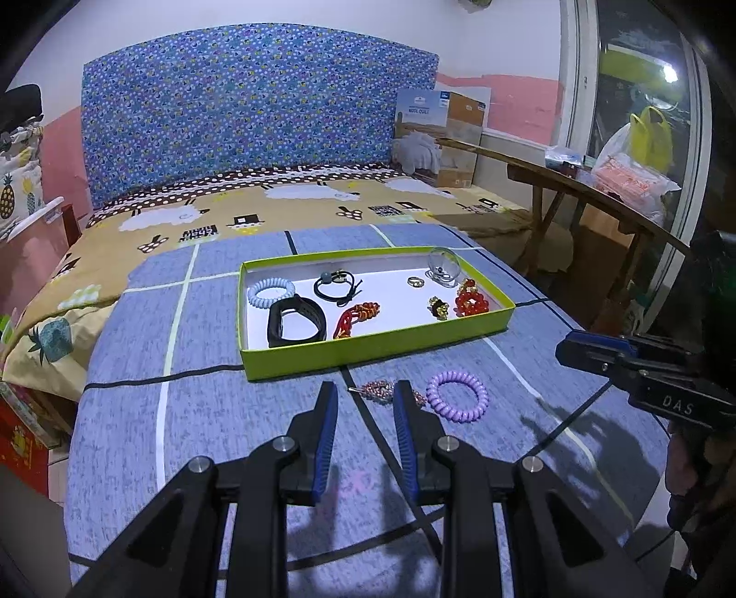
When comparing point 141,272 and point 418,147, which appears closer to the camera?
point 141,272

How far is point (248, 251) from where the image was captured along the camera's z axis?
1.295 ft

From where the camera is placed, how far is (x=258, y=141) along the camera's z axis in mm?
1124

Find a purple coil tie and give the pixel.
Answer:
(457, 396)

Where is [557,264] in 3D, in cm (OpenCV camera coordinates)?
(82.6, -22.2, 99.1)

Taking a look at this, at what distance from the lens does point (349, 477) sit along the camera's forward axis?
0.523 feet

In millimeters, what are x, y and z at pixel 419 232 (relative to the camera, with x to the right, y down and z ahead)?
(105, -157, 508)

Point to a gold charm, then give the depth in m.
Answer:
[438, 307], 0.302 m

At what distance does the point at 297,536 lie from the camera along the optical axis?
0.403 ft

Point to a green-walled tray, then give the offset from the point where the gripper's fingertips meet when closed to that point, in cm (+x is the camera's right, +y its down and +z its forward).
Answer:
(368, 347), offset (0.4, -0.9, 10.1)

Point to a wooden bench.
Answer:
(580, 192)

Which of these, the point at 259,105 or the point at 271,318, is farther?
the point at 259,105

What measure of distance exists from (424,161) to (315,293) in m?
1.273

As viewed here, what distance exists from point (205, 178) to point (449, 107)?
3.895 ft

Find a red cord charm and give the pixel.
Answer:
(356, 317)

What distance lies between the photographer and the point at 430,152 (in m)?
1.214

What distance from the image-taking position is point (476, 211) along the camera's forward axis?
976mm

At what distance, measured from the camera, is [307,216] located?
0.746 m

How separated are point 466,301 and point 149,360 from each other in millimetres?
343

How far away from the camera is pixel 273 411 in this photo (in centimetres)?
19.4

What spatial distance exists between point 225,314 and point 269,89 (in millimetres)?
1318

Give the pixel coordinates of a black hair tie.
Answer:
[335,282]

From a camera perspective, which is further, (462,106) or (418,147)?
(418,147)
